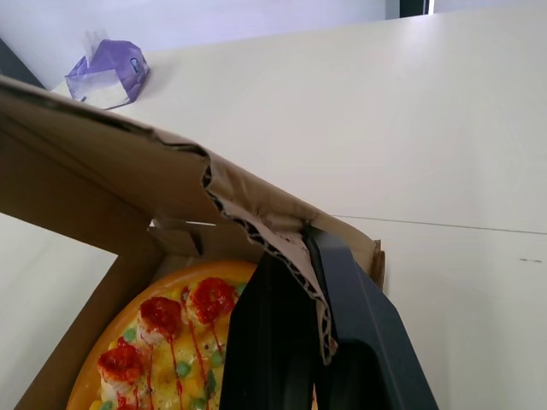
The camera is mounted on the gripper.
is the surface at (291, 198) more distant from the lens than the surface at (121, 224)
Reply YES or NO. NO
Please report the distance between the lens and the surface at (220, 307). Use inches. Digits only. 8.8
Which has more distance from the camera: the surface at (167, 137) or the surface at (518, 246)? surface at (518, 246)
what depth is the surface at (214, 378) at
Use inches. Digits only. 7.9
Estimate the camera's range to the surface at (140, 254). Use inches. Digits only. 10.8
